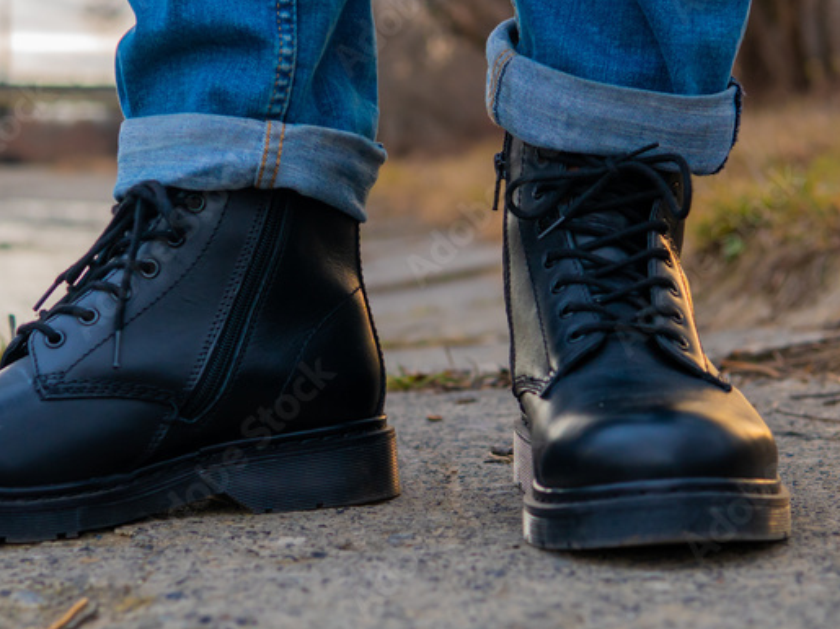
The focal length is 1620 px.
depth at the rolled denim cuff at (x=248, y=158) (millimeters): 803
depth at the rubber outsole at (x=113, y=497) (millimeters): 784
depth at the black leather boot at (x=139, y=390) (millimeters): 791
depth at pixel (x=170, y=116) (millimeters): 814
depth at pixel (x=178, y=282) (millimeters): 809
